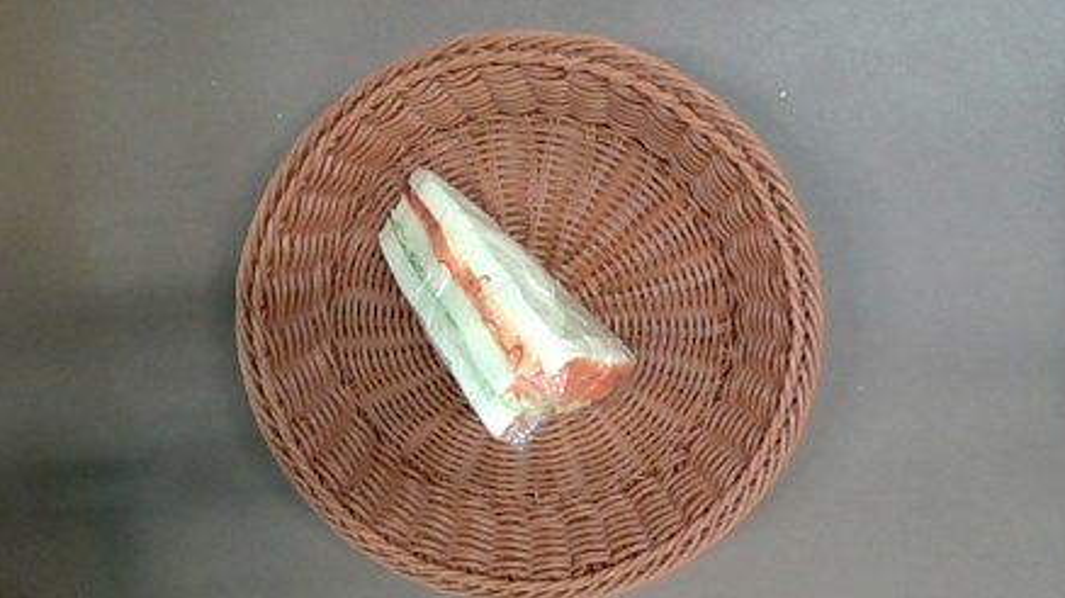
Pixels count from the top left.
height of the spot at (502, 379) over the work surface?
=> 126 millimetres
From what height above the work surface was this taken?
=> 514 millimetres
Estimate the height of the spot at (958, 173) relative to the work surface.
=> 0 millimetres
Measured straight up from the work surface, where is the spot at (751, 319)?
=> 28 millimetres
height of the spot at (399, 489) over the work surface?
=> 26 millimetres
